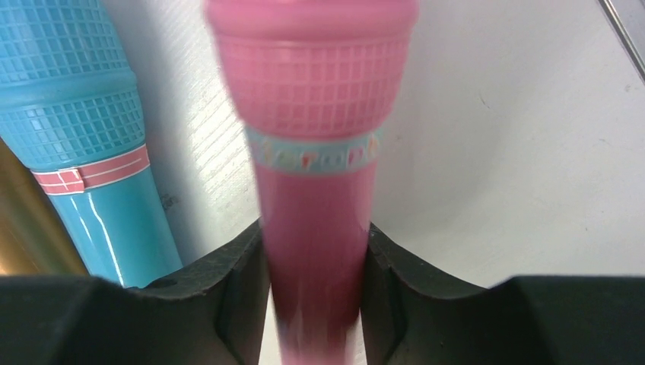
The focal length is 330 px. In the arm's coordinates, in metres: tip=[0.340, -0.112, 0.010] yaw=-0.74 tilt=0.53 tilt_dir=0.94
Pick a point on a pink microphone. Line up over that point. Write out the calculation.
Pink microphone: pixel (314, 52)
Where the gripper would land: (313, 222)
Gap right in the picture ≈ 0.005 m
Gap up in the picture ≈ 0.071 m
Picture right, in the arm's axes = (cos(yaw), sin(yaw)) = (cos(-0.74), sin(-0.74)) = (0.738, -0.674)
Picture up, in the arm's axes = (-sin(yaw), cos(yaw)) = (0.674, 0.738)
Move = gap right × picture right + gap up × picture up = 0.005 × (0.738, -0.674) + 0.071 × (0.674, 0.738) = (0.052, 0.049) m
Goal = tip + move = (0.340, -0.112) + (0.052, 0.049) = (0.392, -0.063) m
Distance to move = √(0.052² + 0.049²) = 0.071 m
Already lined up (within 0.02 m)? 0.071 ≥ 0.02, so no
